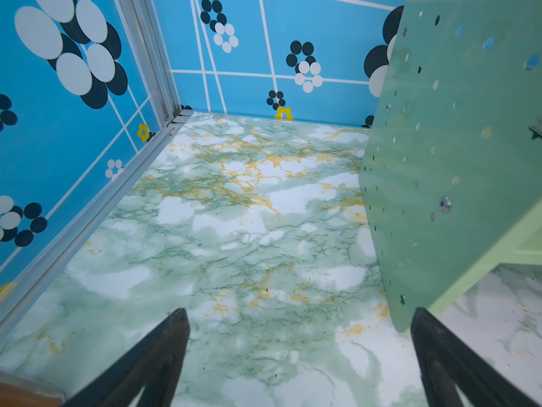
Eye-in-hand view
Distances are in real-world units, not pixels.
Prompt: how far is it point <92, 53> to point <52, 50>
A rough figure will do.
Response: ~5 centimeters

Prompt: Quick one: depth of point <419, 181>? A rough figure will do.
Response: ~16 centimeters

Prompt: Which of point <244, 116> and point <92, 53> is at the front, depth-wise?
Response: point <92, 53>

